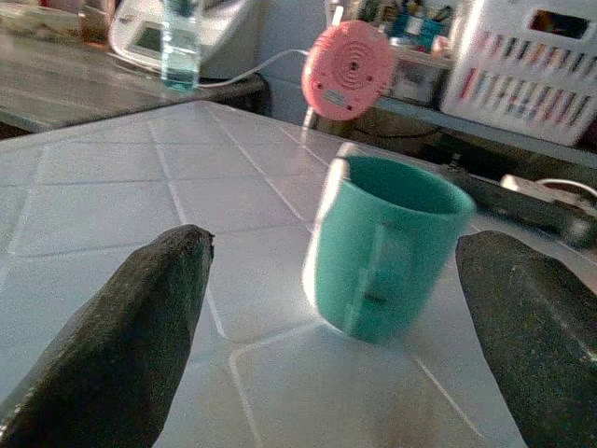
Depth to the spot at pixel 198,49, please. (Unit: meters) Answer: The estimated depth of the spot at pixel 198,49 from the camera is 0.693 m.
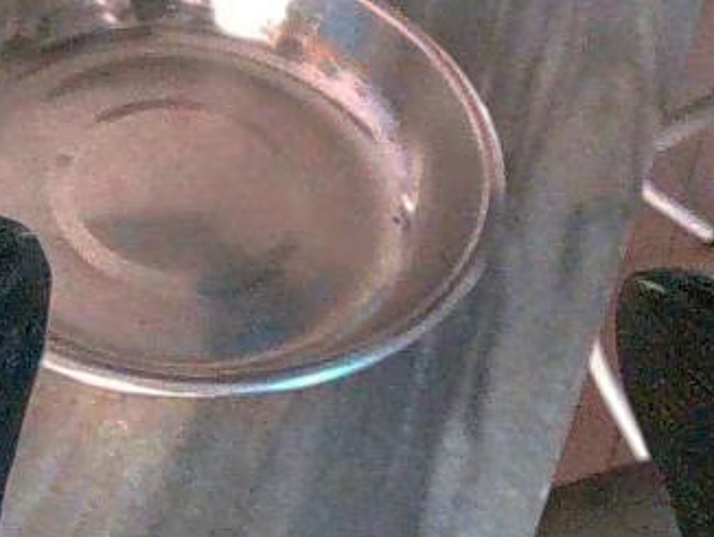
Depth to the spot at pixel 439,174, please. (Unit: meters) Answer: The estimated depth of the spot at pixel 439,174 from the camera is 0.241 m.
